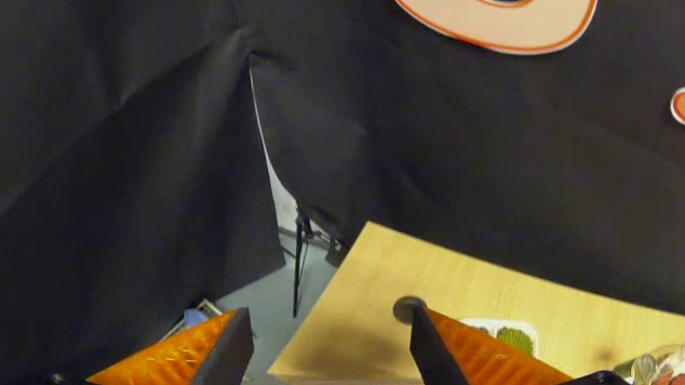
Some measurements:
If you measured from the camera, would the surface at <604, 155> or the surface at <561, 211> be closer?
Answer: surface at <604, 155>
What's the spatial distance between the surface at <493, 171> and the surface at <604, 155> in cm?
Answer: 19.1
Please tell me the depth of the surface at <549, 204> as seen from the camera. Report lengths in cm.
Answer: 49.2
